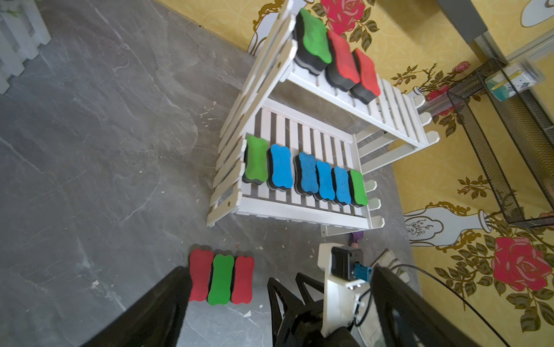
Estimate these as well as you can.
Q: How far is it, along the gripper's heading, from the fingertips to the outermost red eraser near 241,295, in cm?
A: 14.6
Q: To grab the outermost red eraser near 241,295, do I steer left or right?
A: left
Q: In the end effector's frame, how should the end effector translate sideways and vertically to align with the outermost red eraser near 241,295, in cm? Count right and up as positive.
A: [-6.5, -25.3]
